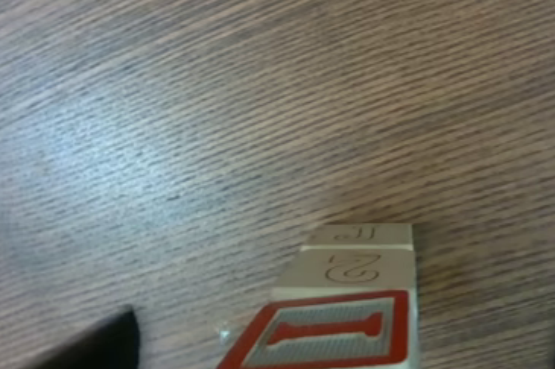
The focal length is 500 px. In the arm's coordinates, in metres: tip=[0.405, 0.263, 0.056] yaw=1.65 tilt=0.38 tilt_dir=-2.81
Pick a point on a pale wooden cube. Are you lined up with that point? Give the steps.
Pale wooden cube: at (333, 236)
Where the gripper would land: (347, 337)
Error right in the picture ~ -0.009 m
Error up in the picture ~ 0.008 m
Picture right, in the arm's axes = (cos(yaw), sin(yaw)) = (cos(1.65), sin(1.65)) = (-0.079, 0.997)
Picture up, in the arm's axes = (-sin(yaw), cos(yaw)) = (-0.997, -0.079)
Move = error right * picture right + error up * picture up = -0.009 * (-0.079, 0.997) + 0.008 * (-0.997, -0.079) = (-0.007, -0.010) m
Target = tip + move = (0.405, 0.263) + (-0.007, -0.010) = (0.398, 0.253) m
Distance to move = sqrt((-0.007)**2 + (-0.010)**2) = 0.012 m
Lined up (within 0.02 m)? 0.012 < 0.02, so yes
